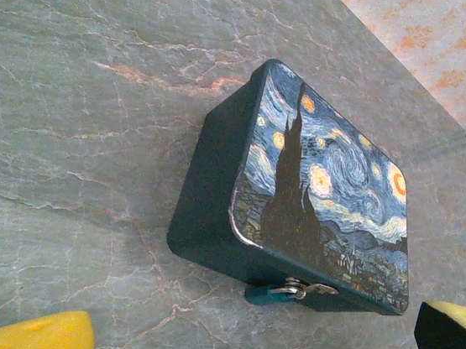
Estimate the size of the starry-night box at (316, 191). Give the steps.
Actual size ≈ 18.0 cm
Edges: (195, 151), (405, 221)
Size in pixels = √((405 - 195)² + (221 - 151)²) = 221 px
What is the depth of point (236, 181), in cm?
16.8
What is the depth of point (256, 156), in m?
0.18
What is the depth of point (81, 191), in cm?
18.9
